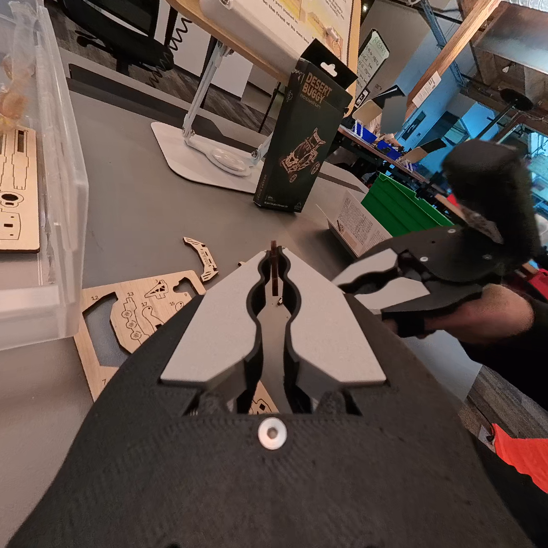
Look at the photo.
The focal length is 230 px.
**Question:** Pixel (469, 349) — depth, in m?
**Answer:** Approx. 0.27 m

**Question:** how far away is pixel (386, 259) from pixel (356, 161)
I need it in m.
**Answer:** Approx. 3.45 m

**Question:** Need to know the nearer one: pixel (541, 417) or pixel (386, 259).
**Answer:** Pixel (386, 259)

